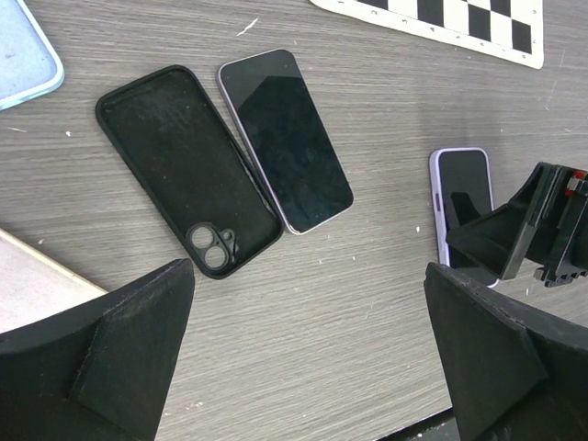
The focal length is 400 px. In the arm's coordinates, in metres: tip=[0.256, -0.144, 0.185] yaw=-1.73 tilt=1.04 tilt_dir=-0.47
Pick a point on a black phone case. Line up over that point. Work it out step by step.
Black phone case: at (241, 213)
Spot straight below the gripper: (205, 263)
Offset right in the image ~ 0.026 m
Offset up in the image ~ 0.040 m
Image right, in the arm's axes = (cos(yaw), sin(yaw)) = (cos(-1.73), sin(-1.73)) = (-0.159, -0.987)
Image up, in the arm's axes = (-sin(yaw), cos(yaw)) = (0.987, -0.159)
Move = offset right * image right + offset up * image up = 0.026 * (-0.159, -0.987) + 0.040 * (0.987, -0.159) = (0.035, -0.032) m
New position = tip + move = (0.256, -0.144) + (0.035, -0.032) = (0.291, -0.176) m
Distance to move = sqrt(0.035**2 + (-0.032)**2) = 0.047 m
Lined up before the move (within 0.02 m)? 0.047 >= 0.02, so no
